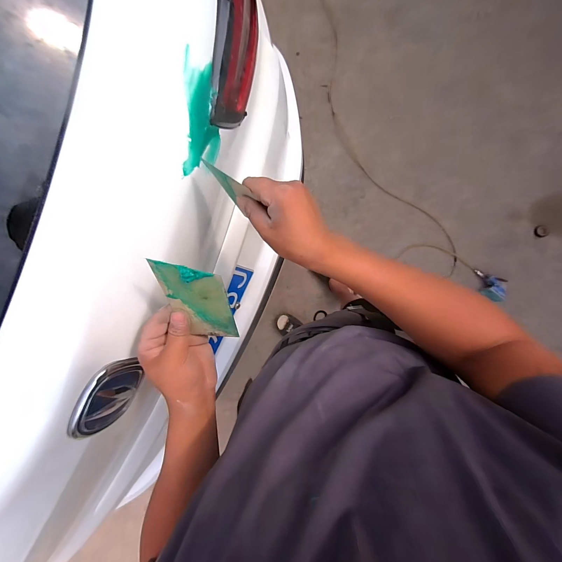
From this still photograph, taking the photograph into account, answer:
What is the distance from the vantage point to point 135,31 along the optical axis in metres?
0.302

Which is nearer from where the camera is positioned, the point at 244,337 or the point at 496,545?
the point at 496,545

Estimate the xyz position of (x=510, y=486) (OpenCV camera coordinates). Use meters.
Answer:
(0.150, 0.134, 0.179)

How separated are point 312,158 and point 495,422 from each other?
134.8cm

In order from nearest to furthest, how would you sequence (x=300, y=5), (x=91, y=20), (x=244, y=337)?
(x=91, y=20), (x=244, y=337), (x=300, y=5)

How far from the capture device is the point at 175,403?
1.085ft

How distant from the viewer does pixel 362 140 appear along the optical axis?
4.571ft

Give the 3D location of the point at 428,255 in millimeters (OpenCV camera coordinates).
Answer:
(773, -133, 1434)

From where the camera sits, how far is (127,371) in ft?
1.263

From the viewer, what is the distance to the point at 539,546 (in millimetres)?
151

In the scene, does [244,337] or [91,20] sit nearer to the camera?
[91,20]

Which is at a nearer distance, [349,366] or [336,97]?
[349,366]

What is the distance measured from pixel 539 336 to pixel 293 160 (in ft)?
4.715

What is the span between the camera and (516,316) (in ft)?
4.554

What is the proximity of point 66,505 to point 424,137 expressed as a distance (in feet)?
5.724

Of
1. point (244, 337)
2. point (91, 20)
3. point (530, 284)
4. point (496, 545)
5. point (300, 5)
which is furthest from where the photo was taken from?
point (300, 5)

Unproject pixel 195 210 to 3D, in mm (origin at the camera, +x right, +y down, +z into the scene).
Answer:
(-124, -102, 397)

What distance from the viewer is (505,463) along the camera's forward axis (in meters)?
0.193

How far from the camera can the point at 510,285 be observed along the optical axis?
4.491ft

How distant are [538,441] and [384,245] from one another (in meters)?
1.355

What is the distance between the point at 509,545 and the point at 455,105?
1762 mm

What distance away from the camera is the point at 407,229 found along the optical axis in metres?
1.454

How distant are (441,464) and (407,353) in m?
0.175
